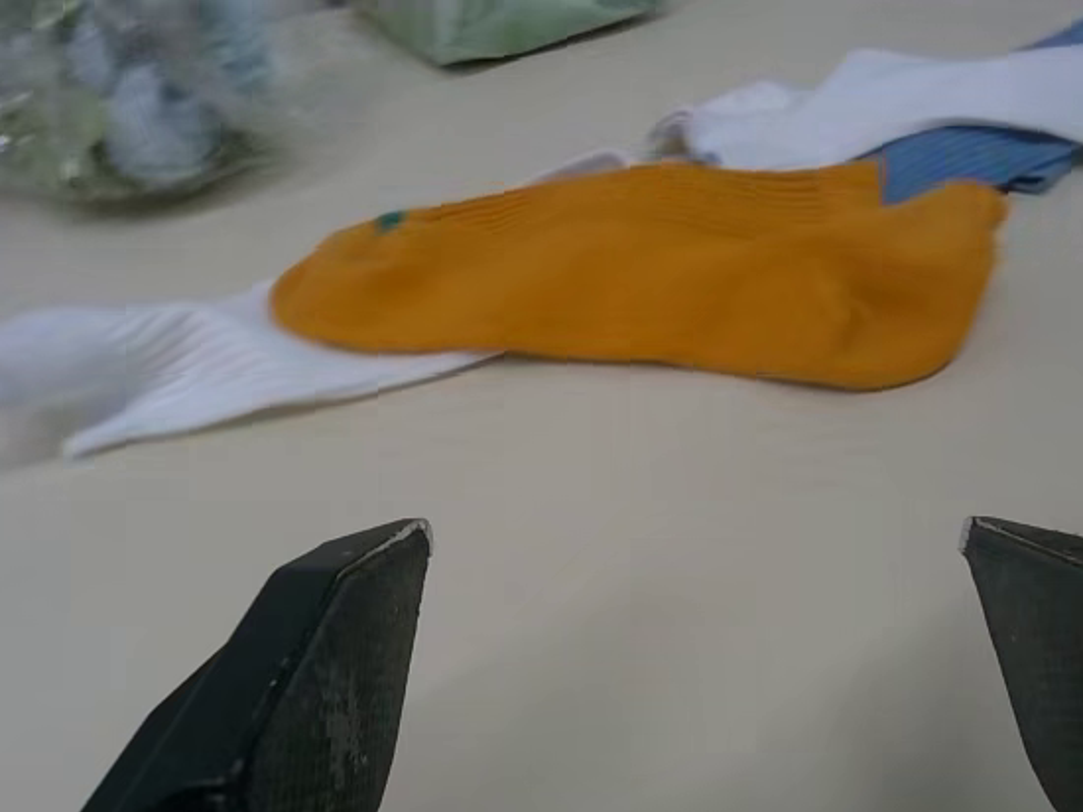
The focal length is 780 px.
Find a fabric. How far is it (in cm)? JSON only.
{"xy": [784, 276], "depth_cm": 20.5}
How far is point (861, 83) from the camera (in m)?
0.29
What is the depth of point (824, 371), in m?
0.19
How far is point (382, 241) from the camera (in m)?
0.25
